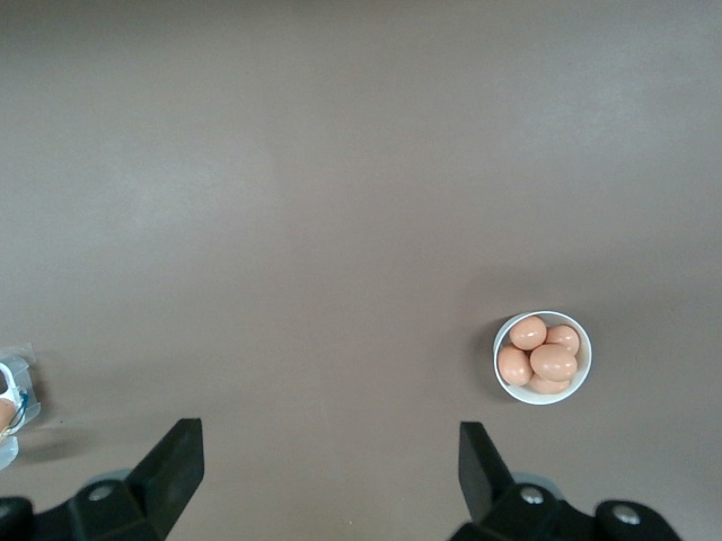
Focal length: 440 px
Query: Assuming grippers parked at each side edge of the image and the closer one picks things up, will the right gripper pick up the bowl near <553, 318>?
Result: yes
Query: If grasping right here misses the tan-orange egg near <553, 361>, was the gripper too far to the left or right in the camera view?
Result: left
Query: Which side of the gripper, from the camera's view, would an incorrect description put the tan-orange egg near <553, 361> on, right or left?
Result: left
